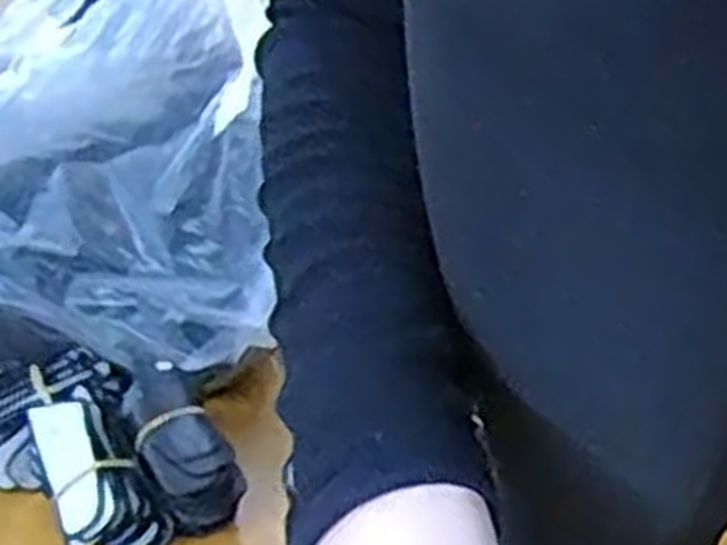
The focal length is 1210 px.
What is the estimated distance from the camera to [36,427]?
639mm

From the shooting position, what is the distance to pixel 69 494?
0.618 meters

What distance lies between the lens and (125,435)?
2.084 ft

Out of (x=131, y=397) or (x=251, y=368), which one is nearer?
(x=131, y=397)

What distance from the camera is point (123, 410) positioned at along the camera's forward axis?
649 mm

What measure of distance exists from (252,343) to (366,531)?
1.477 ft

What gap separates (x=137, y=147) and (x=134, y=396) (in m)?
0.152

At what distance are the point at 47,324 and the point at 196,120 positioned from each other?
138mm

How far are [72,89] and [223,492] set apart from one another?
235 mm

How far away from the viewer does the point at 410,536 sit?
0.259 m

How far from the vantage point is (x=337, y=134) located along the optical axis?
0.356 meters

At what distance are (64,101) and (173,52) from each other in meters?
0.064

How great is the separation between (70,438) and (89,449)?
0.011 m

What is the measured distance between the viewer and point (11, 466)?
0.672 metres

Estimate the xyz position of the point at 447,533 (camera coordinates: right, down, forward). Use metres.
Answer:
(0.018, 0.056, 0.260)

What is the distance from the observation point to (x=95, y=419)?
0.641m

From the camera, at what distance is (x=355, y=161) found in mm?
346

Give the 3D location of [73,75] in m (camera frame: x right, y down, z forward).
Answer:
(-0.151, -0.105, 0.686)

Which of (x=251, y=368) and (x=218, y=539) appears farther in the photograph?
(x=251, y=368)

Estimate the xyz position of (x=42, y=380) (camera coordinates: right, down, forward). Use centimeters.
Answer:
(-16.9, 5.9, 69.0)
